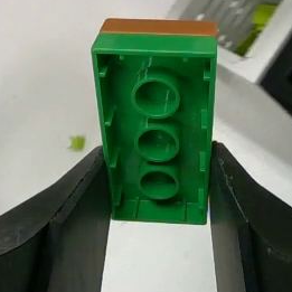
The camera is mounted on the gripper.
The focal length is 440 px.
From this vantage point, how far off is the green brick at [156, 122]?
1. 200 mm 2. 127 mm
2. 127 mm
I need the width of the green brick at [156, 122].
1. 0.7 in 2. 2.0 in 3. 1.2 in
3. 1.2 in
